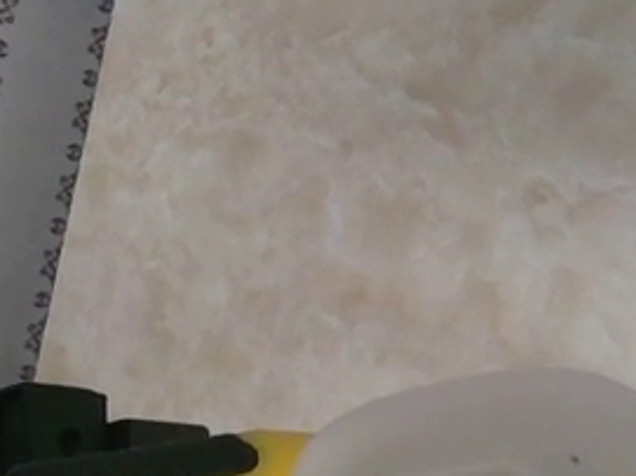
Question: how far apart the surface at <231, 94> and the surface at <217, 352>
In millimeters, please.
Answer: 160 mm

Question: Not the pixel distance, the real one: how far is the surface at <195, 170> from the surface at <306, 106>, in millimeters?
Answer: 96 mm

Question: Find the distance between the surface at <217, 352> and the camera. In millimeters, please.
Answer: 558 mm

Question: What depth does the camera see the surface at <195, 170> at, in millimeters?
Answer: 596 mm

